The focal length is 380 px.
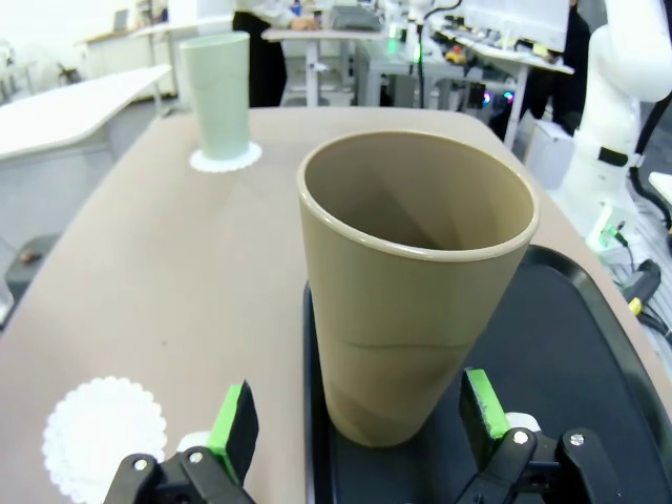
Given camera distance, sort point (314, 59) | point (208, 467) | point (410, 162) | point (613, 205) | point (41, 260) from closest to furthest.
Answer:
point (208, 467), point (410, 162), point (613, 205), point (41, 260), point (314, 59)

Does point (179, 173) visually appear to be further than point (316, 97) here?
No

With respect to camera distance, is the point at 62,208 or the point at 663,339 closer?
the point at 663,339

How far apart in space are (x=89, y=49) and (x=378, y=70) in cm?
348.7

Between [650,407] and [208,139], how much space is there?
1.798ft

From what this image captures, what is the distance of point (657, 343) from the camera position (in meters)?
0.423

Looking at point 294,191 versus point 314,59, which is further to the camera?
point 314,59

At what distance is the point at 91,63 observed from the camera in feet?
10.558

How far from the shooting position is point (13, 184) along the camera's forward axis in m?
1.879

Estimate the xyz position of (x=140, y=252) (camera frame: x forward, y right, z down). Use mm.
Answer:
(340, -190, -6)

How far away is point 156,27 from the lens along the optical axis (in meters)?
2.598

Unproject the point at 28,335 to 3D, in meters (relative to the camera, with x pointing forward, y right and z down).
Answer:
(0.255, -0.270, 0.068)

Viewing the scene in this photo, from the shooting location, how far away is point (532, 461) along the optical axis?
0.083m

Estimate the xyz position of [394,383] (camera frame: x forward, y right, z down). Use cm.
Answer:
(14.7, 2.3, 5.0)

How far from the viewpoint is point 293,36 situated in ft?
5.022

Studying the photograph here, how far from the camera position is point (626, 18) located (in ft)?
1.115

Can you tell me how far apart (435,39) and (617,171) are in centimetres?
190.3

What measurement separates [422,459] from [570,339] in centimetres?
16.1

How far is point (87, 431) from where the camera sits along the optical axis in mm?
201

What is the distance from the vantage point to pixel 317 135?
548 mm

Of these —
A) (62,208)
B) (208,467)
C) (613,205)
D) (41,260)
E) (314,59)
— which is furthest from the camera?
(62,208)

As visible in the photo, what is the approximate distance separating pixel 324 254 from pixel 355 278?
12 millimetres

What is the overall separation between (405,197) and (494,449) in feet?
0.386
